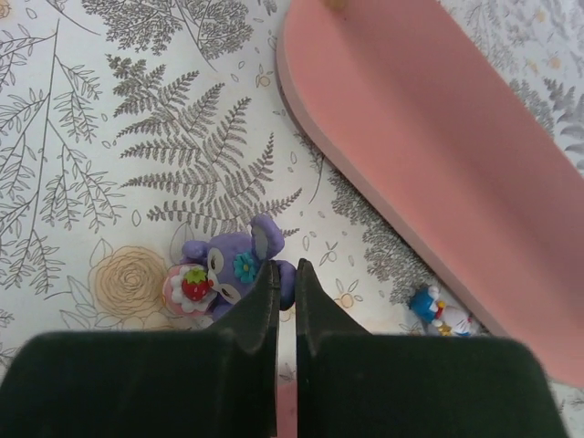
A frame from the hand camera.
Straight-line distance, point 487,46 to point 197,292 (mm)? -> 370
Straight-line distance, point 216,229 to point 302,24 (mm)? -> 148
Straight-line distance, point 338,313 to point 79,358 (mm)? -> 67
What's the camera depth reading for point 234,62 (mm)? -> 247
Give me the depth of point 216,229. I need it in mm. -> 219
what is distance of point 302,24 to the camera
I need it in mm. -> 238
